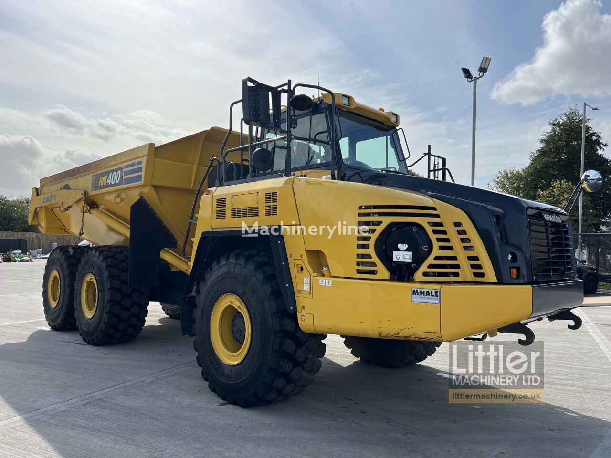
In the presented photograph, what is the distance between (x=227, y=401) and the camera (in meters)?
4.59

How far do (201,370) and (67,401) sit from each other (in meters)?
1.56

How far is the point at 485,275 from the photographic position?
142 inches

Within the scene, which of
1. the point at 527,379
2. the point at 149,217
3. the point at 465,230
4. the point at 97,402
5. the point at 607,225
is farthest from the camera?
the point at 607,225

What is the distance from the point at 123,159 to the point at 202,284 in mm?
3073

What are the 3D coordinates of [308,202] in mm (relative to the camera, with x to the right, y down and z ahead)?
(22, -222, 4109)

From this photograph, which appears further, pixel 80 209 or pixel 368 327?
pixel 80 209

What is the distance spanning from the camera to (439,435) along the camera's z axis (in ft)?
12.9

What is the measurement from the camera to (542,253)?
160 inches

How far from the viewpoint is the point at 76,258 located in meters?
8.41

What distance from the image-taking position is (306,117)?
16.6 ft

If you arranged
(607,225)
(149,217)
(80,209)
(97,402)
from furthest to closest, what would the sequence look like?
(607,225)
(80,209)
(149,217)
(97,402)

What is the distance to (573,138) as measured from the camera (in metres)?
38.1

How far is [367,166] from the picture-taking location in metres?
5.09

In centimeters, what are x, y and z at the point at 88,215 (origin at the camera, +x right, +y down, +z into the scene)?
(-371, -22, 823)

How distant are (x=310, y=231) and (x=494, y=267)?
1.48 meters

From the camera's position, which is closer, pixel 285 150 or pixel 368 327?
pixel 368 327

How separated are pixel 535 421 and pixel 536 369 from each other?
203 centimetres

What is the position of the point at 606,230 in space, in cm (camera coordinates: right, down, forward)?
(2272, 9, 3631)

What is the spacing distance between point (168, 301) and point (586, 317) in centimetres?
938

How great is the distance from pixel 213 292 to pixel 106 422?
57.7 inches

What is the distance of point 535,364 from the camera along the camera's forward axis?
638cm

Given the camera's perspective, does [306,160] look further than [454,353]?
No
